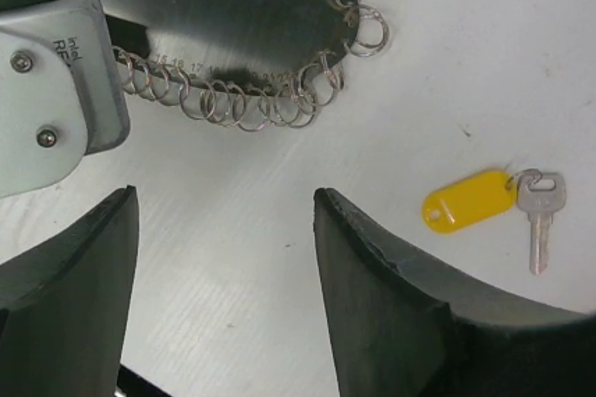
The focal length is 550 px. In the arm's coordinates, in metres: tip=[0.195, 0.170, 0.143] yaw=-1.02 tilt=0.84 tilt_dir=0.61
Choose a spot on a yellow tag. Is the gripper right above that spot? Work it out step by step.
Yellow tag: at (481, 197)
Where the gripper would land: (242, 155)
Error right in the picture ~ 0.122 m
Error up in the picture ~ -0.020 m
Picture right, in the arm's axes = (cos(yaw), sin(yaw)) = (cos(-1.02), sin(-1.02)) = (0.523, -0.852)
Picture up, in the arm's axes = (-sin(yaw), cos(yaw)) = (0.852, 0.523)
Move = error right * picture right + error up * picture up = 0.122 * (0.523, -0.852) + (-0.020) * (0.852, 0.523) = (0.047, -0.114) m
Target = tip + move = (0.195, 0.170) + (0.047, -0.114) = (0.242, 0.056) m
Distance to move = sqrt(0.047**2 + (-0.114)**2) = 0.123 m
Lined up (within 0.02 m)? 0.123 >= 0.02, so no
